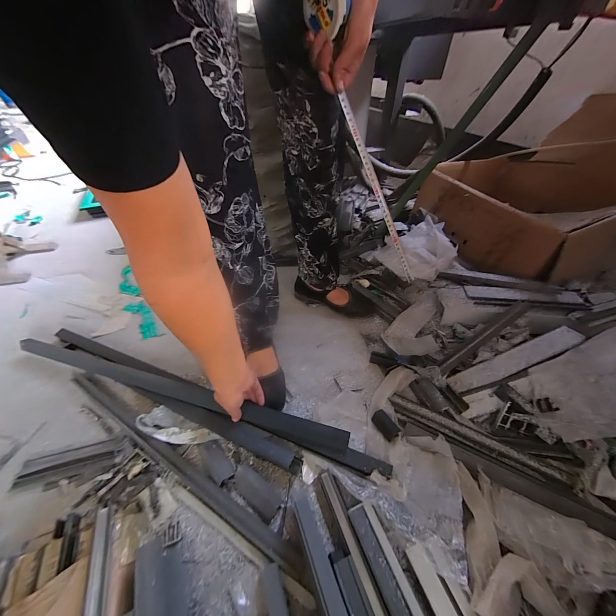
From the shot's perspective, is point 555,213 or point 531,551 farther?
point 555,213

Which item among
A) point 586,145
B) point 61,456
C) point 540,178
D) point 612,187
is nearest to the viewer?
point 61,456

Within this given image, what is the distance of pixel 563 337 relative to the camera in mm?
569

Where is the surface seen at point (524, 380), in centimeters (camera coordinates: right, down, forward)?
(44.6, 15.0, 53.5)

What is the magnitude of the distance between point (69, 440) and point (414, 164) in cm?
202.3

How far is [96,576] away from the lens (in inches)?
13.05

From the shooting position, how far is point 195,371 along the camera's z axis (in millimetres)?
646

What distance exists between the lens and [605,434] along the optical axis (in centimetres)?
44.5

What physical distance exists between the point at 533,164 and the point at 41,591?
1.682 metres

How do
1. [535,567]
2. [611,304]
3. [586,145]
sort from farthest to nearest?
[586,145] → [611,304] → [535,567]

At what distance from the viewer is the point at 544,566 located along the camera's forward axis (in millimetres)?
352

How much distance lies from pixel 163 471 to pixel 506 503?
59.0cm

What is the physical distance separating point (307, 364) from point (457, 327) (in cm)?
40.0

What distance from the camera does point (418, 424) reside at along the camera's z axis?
0.522 metres

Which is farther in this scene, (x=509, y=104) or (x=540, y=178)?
(x=540, y=178)

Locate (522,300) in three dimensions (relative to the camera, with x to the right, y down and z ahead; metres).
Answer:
(0.525, -0.018, 0.635)

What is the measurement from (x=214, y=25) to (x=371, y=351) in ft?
2.063

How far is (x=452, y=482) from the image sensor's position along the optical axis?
44.8 cm

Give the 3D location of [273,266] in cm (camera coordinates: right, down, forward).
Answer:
(-7.7, -9.4, 58.0)

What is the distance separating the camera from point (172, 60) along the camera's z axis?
26.9 cm

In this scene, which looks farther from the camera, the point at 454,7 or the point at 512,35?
the point at 512,35

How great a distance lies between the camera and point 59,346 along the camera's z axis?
2.253ft

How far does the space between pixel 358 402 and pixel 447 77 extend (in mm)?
1740
